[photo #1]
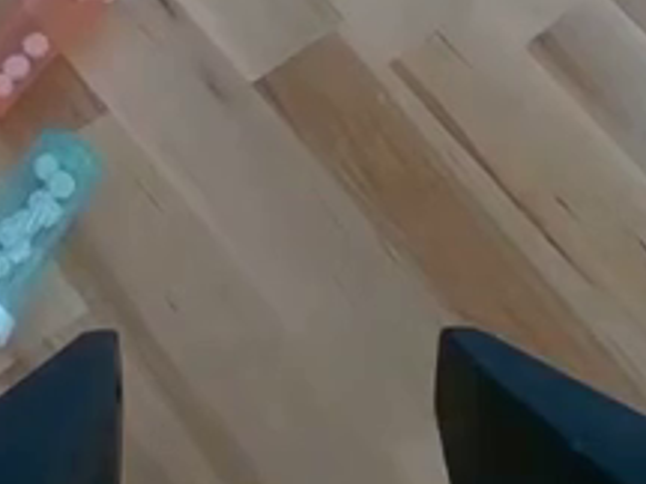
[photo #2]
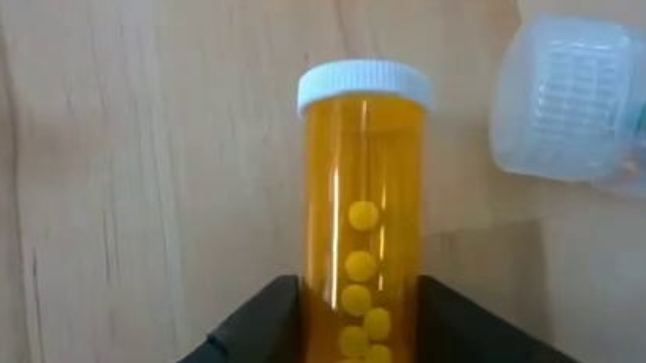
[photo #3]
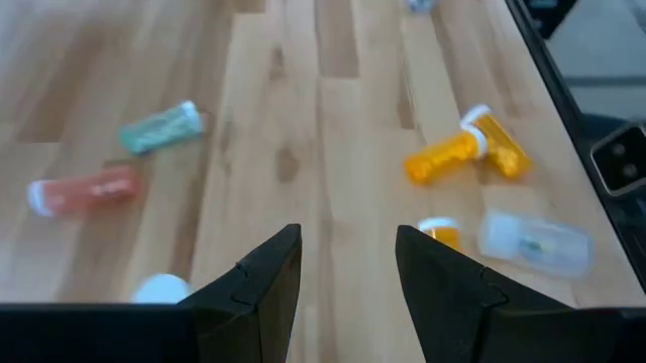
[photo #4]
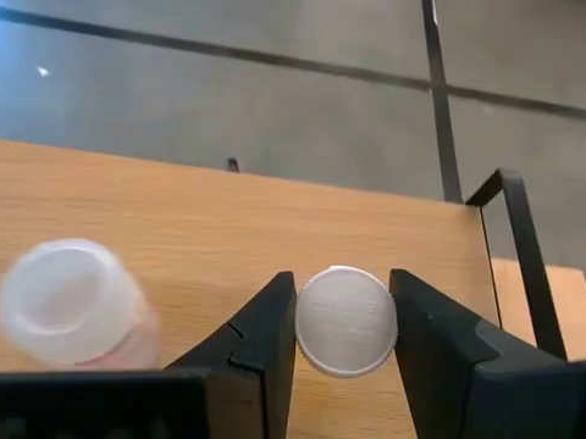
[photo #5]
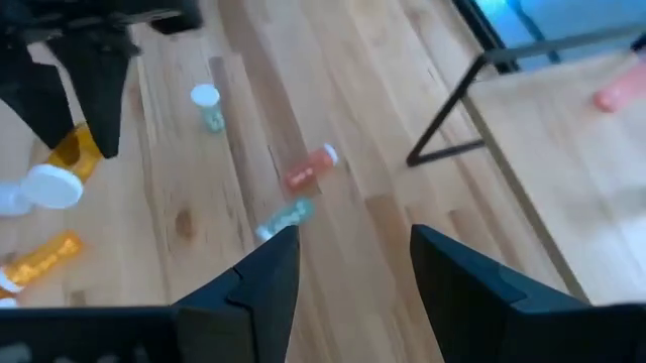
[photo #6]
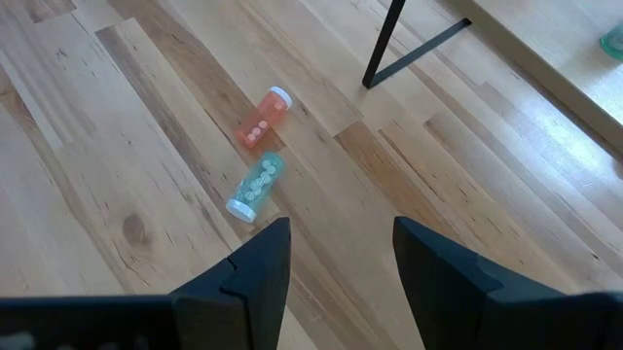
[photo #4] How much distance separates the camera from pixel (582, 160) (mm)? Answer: 1551
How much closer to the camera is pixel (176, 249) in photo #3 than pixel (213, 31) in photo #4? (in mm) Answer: 1416
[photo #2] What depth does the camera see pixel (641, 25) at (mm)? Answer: 129
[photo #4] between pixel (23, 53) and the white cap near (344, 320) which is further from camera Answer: pixel (23, 53)
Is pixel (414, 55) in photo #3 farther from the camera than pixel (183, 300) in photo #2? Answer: Yep.
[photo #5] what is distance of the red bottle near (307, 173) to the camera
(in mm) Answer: 385
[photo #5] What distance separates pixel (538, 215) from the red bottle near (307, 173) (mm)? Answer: 235
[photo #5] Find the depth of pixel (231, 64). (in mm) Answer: 435
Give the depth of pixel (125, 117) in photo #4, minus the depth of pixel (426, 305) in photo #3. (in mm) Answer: 1247
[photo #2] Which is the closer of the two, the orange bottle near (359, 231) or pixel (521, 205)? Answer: orange bottle near (359, 231)
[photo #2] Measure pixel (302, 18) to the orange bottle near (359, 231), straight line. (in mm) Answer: 58
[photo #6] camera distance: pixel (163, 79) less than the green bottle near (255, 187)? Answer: Nope.
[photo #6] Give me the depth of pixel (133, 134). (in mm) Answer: 297
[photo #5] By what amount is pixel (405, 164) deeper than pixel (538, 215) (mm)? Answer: 171
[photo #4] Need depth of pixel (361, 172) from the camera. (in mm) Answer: 1393
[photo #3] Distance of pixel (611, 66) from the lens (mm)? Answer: 1545
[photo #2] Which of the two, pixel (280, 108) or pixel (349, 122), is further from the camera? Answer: pixel (280, 108)
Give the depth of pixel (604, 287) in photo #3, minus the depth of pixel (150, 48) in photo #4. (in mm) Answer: -1276
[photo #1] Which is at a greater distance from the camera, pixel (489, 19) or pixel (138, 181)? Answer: pixel (489, 19)
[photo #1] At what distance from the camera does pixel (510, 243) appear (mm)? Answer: 322
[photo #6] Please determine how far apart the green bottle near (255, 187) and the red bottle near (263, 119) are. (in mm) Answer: 77
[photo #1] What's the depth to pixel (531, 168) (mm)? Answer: 334
